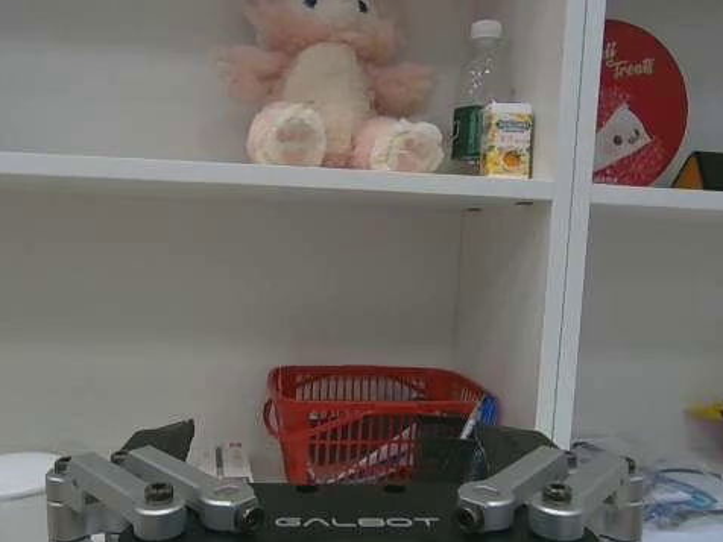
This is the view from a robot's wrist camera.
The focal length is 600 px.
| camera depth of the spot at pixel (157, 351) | 742 mm. |
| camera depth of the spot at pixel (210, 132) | 739 mm. |
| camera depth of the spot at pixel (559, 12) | 581 mm. |
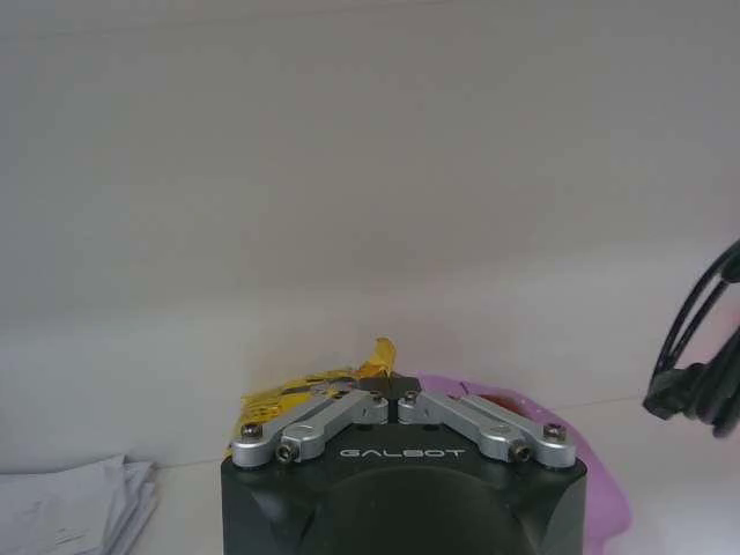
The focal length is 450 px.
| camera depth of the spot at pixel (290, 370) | 491 mm. |
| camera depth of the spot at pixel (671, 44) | 414 mm. |
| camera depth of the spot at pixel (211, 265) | 448 mm. |
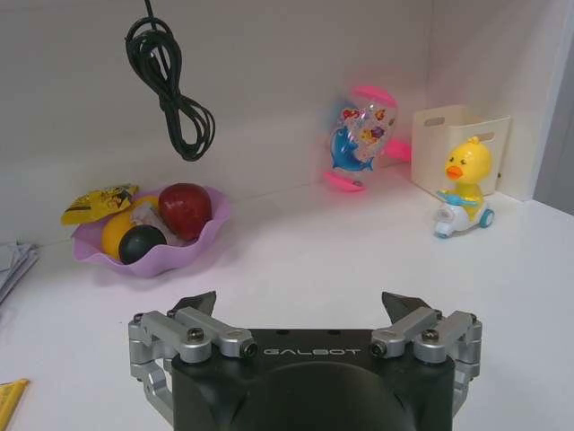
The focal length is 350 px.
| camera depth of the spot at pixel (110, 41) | 479 mm. |
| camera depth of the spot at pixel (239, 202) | 630 mm. |
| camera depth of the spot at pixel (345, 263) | 438 mm. |
